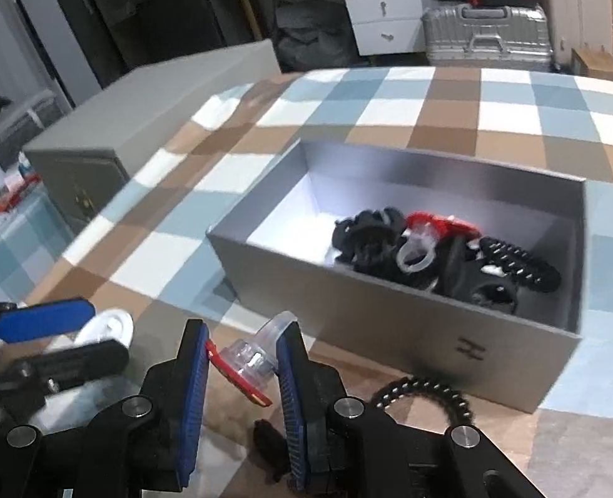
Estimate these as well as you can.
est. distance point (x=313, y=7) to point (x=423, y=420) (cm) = 200.6
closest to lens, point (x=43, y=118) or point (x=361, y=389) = point (x=361, y=389)
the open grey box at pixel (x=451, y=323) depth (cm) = 13.9
